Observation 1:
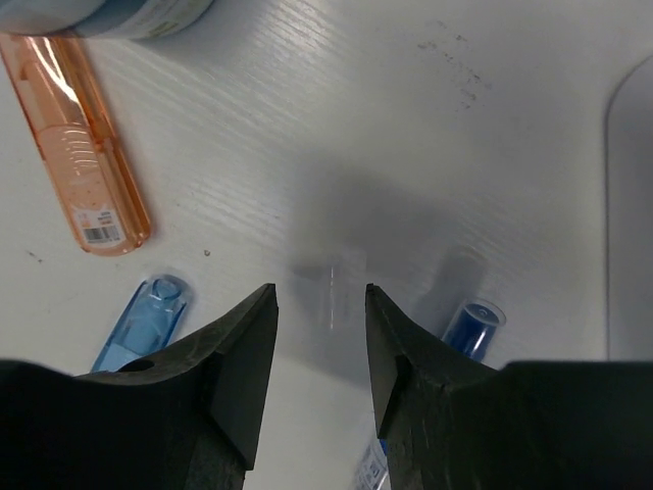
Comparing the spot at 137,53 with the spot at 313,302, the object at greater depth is the spot at 313,302.
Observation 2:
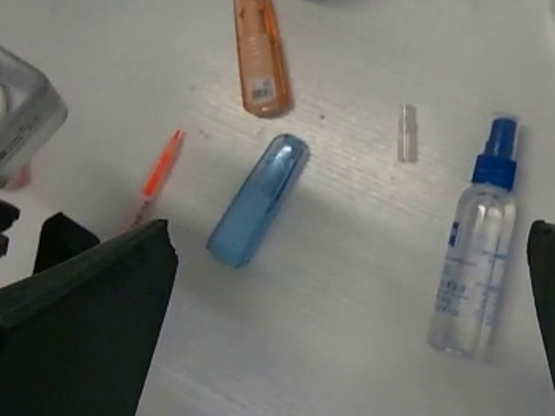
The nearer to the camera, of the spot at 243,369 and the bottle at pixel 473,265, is the bottle at pixel 473,265.
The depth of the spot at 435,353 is 342 mm.
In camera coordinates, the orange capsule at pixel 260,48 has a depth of 371 mm.
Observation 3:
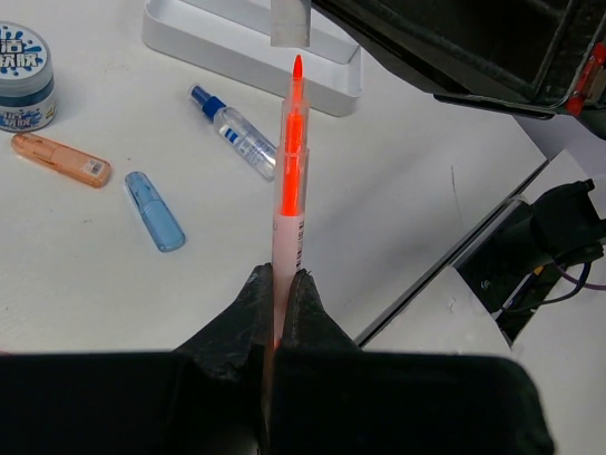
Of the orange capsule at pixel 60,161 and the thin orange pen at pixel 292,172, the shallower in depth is the thin orange pen.
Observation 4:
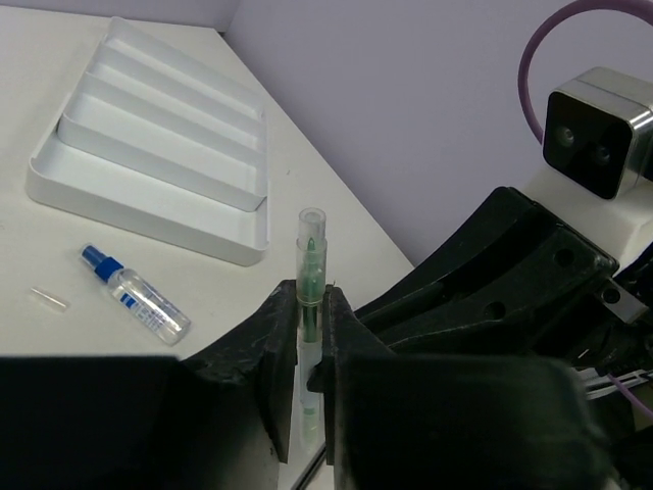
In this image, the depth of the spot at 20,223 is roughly 388 mm.
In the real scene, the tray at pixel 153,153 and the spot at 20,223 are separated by 161 mm, point to point.
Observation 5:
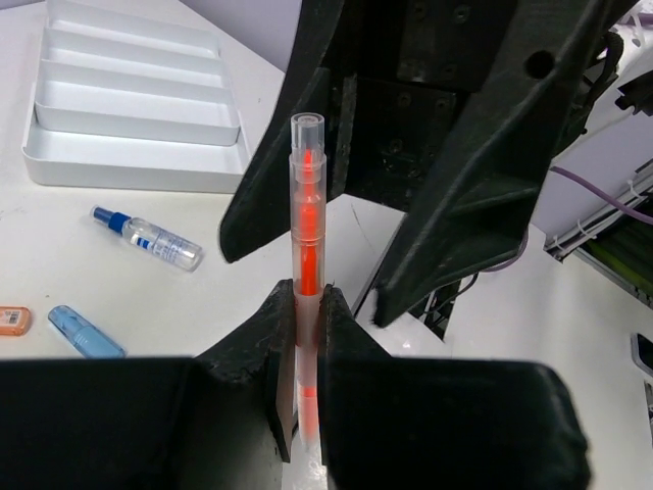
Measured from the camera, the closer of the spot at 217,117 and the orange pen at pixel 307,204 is the orange pen at pixel 307,204.
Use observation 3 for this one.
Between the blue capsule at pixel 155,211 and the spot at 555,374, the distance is 524 mm.
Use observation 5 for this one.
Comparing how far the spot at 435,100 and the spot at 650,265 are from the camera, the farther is the spot at 650,265.
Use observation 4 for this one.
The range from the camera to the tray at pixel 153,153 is 487 mm.
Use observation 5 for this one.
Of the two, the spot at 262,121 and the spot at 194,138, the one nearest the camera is the spot at 194,138.
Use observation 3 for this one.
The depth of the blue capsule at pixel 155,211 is 409 mm.
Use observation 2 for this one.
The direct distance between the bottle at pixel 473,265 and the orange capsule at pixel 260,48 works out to 178 mm.
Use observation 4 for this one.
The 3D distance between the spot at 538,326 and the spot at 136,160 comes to 480 mm.
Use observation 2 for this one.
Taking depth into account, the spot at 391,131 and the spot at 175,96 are 140 mm apart.
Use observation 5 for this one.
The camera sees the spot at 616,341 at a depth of 743 mm.
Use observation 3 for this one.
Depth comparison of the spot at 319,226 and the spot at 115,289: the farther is the spot at 319,226.
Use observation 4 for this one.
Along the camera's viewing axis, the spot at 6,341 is 331 mm out.
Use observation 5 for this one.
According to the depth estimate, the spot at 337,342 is 89 mm from the camera.
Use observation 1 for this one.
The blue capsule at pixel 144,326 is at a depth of 167 mm.
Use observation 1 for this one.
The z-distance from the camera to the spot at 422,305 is 163 mm.
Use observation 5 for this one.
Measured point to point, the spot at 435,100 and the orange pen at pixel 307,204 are 75 mm apart.
